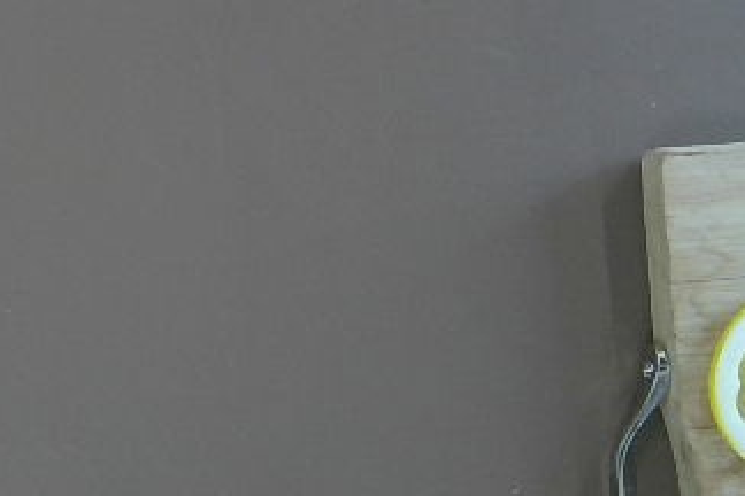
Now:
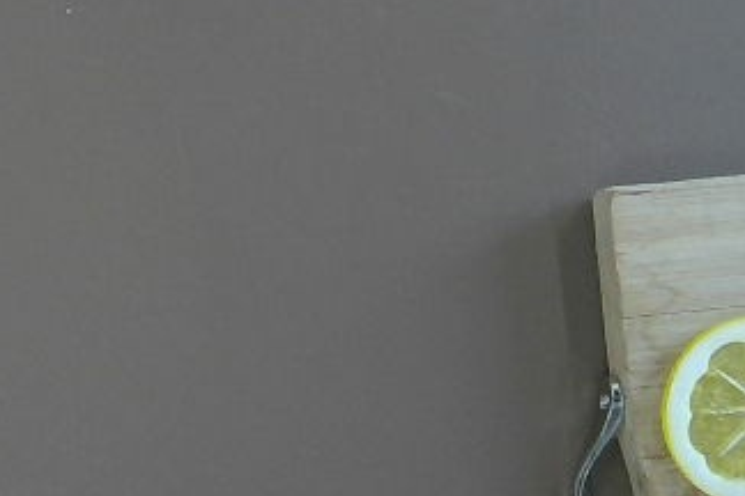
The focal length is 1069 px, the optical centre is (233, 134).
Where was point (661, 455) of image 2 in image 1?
[707, 426]
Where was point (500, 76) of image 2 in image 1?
[547, 32]
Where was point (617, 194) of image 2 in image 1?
[668, 155]
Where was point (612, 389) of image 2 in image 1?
[658, 357]
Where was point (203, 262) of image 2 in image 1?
[236, 220]
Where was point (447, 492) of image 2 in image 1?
[483, 460]
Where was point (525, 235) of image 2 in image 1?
[569, 197]
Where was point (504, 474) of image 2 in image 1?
[543, 442]
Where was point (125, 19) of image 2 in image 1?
out of view
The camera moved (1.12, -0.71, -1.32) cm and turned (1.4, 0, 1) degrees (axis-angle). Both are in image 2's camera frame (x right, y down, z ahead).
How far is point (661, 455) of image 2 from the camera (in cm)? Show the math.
In image 1: (707, 426)
Lens distortion: small
Corrected for the turn = (707, 426) rotated by (-1.4, 0, -1) degrees = (716, 446)
Disparity in x = 716 − 661 = 55 px
Pixels from centre = 716 − 233 = 483 px
Depth = (focal length × move right − pixels from centre × move ahead) ÷ disparity = (1069 × 1.12 − 483 × (-1.32)) ÷ 55 = (1197.28 − (-637.56)) ÷ 55 = 1834.84 ÷ 55 = 33.4 cm
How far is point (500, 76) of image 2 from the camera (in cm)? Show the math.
In image 1: (547, 32)
Lens distortion: small
Corrected for the turn = (547, 32) rotated by (-1.4, 0, -1) degrees = (545, 53)
Disparity in x = 545 − 500 = 45 px
Pixels from centre = 545 − 233 = 312 px
Depth = (focal length × move right − pixels from centre × move ahead) ÷ disparity = (1069 × 1.12 − 312 × (-1.32)) ÷ 45 = (1197.28 − (-411.84)) ÷ 45 = 1609.12 ÷ 45 = 35.8 cm
